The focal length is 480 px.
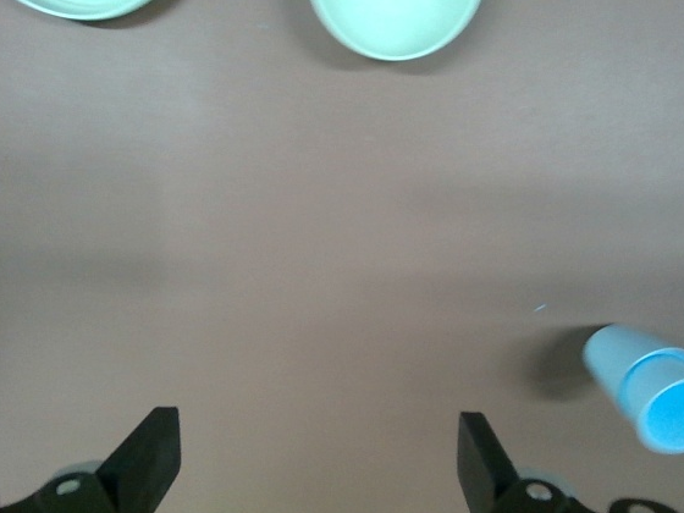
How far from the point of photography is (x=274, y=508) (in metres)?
0.550

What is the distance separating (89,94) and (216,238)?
17.2cm

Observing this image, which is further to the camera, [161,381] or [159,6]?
[161,381]

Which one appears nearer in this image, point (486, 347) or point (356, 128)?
point (356, 128)

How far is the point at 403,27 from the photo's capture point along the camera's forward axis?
0.403 meters

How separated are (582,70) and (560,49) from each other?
0.093ft

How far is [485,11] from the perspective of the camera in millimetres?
414

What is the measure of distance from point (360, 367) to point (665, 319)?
0.326 metres

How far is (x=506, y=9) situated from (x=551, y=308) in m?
0.292

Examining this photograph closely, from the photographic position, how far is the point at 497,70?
42.7cm

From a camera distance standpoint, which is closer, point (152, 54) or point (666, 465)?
point (152, 54)

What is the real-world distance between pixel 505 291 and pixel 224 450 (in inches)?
13.87

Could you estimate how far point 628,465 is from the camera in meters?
0.538

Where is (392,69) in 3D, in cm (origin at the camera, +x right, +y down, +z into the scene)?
(4.6, -16.9, 42.7)

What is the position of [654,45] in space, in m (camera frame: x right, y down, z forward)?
(0.283, -0.191, 0.422)

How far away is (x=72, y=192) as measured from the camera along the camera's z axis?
45.4 cm

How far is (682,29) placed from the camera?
41.9cm

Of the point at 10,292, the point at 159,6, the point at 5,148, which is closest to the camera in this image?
the point at 159,6

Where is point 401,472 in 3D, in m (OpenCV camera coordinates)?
(0.068, 0.247, 0.538)

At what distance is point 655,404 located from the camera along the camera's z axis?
416mm

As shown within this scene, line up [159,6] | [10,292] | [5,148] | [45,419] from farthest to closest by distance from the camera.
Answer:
[45,419]
[10,292]
[5,148]
[159,6]

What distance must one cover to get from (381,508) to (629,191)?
17.33 inches

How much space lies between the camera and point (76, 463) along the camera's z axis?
53.2cm
